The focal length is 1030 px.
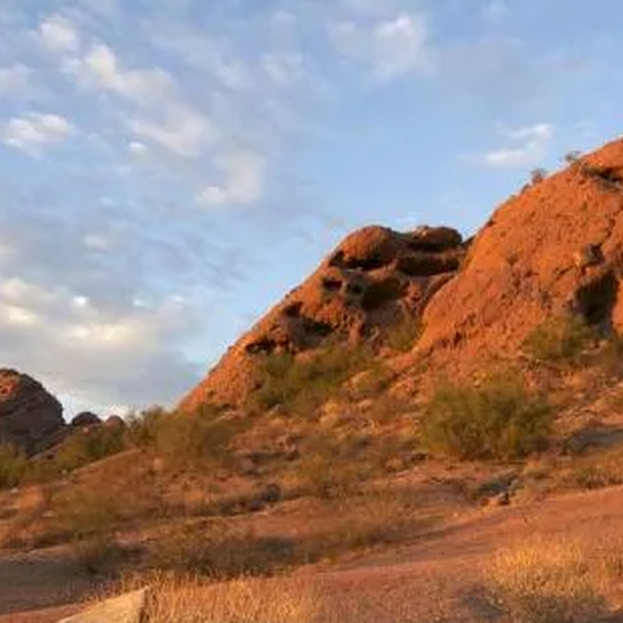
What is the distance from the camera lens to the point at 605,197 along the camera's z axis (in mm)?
28315

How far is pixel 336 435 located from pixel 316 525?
306 inches

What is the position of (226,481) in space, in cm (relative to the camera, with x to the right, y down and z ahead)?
(-162, 323, 1941)

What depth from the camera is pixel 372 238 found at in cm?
3385

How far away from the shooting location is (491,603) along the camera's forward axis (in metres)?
8.17

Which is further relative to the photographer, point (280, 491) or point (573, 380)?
point (573, 380)

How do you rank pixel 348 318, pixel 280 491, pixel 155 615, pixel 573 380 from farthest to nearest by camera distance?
1. pixel 348 318
2. pixel 573 380
3. pixel 280 491
4. pixel 155 615

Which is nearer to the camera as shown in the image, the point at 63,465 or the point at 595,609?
the point at 595,609

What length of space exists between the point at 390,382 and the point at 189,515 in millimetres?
10779

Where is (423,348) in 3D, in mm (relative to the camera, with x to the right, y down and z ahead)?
(2971, 1000, 27164)

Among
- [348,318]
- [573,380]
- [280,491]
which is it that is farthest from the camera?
[348,318]

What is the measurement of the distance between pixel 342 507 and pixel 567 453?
14.9ft

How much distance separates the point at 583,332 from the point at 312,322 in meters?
9.89

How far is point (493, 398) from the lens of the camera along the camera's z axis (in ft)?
60.3

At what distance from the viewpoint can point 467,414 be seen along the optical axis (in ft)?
59.8

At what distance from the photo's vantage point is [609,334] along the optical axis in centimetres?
2539

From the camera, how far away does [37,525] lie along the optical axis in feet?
55.9

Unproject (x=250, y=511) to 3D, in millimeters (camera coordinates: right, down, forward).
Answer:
(-983, 3215, 16345)

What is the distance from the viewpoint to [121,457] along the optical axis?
24.8 metres

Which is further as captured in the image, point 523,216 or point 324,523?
point 523,216

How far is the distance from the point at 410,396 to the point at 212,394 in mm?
7500

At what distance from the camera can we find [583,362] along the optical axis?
23556 millimetres

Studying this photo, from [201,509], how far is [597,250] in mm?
14823
